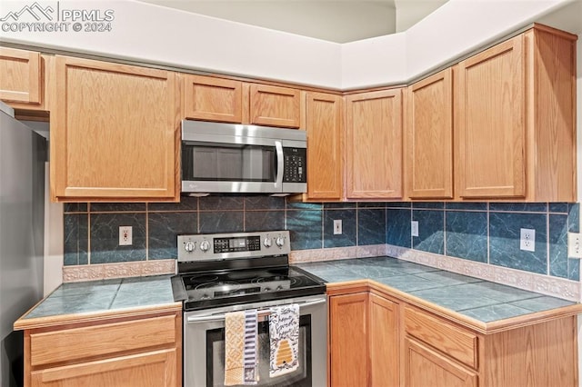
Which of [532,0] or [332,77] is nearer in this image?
[532,0]

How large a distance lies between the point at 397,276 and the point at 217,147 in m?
1.33

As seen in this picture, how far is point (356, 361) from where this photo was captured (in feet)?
6.19

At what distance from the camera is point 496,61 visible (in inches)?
59.2

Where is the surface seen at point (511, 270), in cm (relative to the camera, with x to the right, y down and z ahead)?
(118, 41, 174)

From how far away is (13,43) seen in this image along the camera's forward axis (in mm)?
1555

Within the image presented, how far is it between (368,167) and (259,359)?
1323 millimetres

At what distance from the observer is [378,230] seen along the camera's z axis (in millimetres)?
2656

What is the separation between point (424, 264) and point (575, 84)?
1.35 meters

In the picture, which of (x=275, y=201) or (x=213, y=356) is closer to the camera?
(x=213, y=356)

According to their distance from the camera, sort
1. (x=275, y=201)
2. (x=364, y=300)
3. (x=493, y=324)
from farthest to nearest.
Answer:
(x=275, y=201) > (x=364, y=300) > (x=493, y=324)

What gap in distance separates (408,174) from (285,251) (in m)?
0.99

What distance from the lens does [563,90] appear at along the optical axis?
1453 mm

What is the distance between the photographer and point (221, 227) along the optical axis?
221 cm

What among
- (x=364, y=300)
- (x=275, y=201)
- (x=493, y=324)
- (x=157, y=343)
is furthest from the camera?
(x=275, y=201)

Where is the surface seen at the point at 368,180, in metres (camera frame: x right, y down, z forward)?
(0.52, -0.09, 2.17)

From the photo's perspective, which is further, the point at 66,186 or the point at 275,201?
the point at 275,201

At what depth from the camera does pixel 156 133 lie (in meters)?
1.77

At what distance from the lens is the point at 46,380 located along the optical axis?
135cm

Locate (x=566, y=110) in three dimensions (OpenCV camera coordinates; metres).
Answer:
(1.24, -0.37, 1.46)

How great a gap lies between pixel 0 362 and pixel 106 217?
843 millimetres

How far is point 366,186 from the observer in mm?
2174

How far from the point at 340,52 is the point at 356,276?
1469 millimetres
